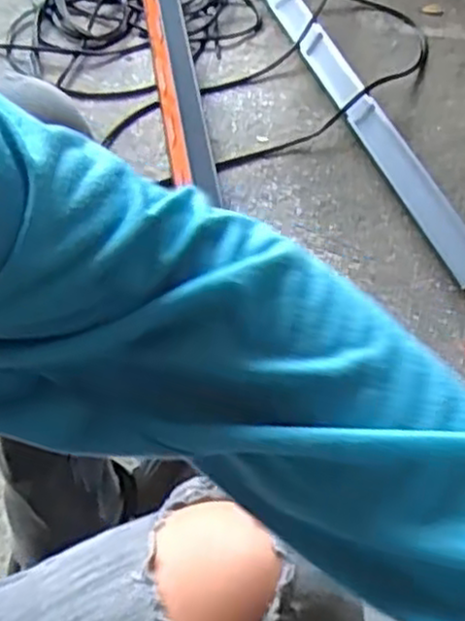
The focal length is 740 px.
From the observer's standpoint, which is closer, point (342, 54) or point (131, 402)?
point (131, 402)

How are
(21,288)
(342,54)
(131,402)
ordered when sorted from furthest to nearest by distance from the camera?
(342,54)
(131,402)
(21,288)

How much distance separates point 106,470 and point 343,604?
34.9 centimetres

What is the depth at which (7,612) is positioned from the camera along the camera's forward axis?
39.9 cm

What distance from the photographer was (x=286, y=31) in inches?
47.40

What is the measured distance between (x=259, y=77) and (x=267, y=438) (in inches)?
38.56

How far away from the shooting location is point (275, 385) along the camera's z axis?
0.879 feet

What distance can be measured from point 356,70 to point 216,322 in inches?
37.88

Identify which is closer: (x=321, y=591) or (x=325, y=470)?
(x=325, y=470)

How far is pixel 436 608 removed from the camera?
0.270 metres

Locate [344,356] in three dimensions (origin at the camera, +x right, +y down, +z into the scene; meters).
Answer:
(0.039, 0.015, 0.263)

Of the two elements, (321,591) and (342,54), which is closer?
(321,591)

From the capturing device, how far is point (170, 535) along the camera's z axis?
401mm

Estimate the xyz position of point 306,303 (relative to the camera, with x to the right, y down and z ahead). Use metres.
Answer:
(0.027, -0.003, 0.268)

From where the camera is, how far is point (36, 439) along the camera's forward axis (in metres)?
0.302

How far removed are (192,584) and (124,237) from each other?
198 millimetres

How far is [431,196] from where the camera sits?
0.993 meters

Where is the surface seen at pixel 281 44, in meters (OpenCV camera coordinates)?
(0.081, -0.444, 1.193)

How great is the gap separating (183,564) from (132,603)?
31 millimetres

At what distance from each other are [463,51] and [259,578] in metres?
1.076

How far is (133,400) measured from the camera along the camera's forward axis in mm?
295

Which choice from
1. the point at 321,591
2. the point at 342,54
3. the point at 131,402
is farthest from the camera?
the point at 342,54

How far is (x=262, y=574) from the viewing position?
37.5 cm
